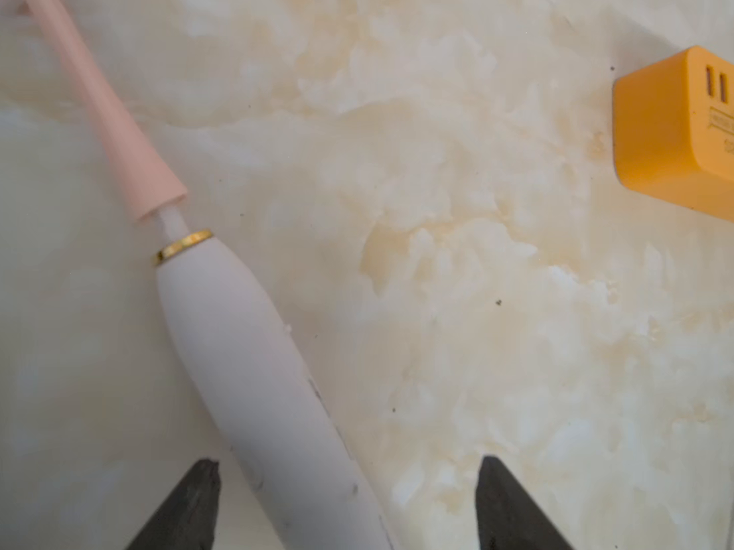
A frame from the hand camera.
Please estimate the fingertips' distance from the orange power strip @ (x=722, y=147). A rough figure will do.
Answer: roughly 184 millimeters
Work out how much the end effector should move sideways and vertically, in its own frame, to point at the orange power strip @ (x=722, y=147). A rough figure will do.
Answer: 145 millimeters right; 37 millimeters up
